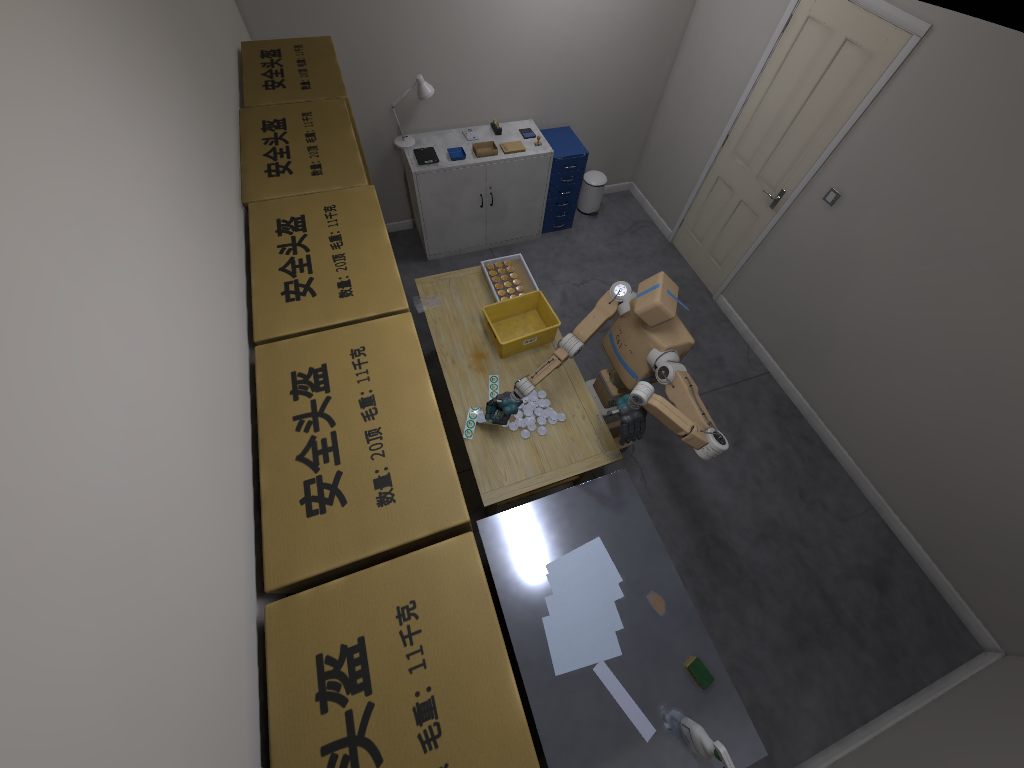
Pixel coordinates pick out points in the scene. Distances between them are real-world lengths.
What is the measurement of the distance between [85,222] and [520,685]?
8.586ft

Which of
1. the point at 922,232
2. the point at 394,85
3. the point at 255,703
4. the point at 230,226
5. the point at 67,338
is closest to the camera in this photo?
the point at 67,338

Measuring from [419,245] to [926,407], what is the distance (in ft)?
13.46

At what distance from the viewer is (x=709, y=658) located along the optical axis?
5.284ft

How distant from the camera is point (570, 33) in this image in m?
2.95

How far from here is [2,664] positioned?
0.38 metres

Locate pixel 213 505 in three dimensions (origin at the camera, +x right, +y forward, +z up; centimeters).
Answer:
(-61.3, 77.3, -24.9)

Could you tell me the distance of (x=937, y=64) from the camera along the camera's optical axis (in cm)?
191.6

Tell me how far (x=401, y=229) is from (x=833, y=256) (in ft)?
12.04

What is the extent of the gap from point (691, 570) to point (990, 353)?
2.01m

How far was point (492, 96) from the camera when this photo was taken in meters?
3.14

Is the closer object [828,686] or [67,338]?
[67,338]

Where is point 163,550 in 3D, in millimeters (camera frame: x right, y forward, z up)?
(-571, 617, -273)

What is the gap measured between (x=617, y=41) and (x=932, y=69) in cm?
212.2

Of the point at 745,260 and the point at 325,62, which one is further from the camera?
the point at 745,260

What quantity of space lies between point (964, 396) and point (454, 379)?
9.614 ft

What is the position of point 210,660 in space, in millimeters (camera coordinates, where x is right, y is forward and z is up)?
(-521, 651, -478)

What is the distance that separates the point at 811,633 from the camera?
2359 mm

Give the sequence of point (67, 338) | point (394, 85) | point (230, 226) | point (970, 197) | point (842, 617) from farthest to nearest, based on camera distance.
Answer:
1. point (394, 85)
2. point (842, 617)
3. point (970, 197)
4. point (230, 226)
5. point (67, 338)

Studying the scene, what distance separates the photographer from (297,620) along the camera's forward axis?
2.578ft

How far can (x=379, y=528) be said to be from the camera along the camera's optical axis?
0.88 meters

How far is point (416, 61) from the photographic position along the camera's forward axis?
2.77 m

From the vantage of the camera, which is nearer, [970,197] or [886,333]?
[970,197]
